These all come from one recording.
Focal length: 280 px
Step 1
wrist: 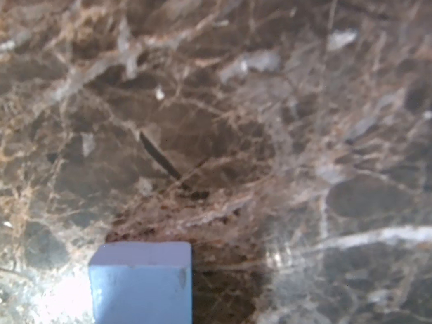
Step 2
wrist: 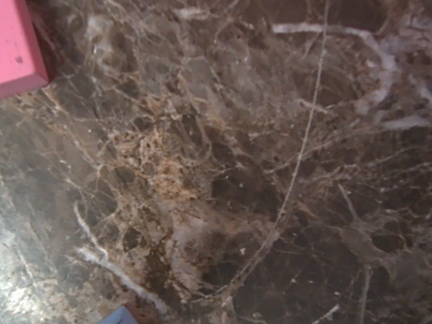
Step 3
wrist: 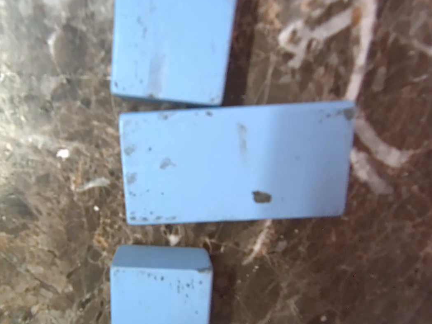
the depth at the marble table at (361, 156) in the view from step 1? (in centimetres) 8.5 cm.
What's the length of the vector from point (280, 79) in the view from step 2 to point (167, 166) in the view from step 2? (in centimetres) 5.7 cm.
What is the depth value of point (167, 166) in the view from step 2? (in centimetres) 11.6 cm.
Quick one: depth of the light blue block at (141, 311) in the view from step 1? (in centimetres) 7.1 cm.
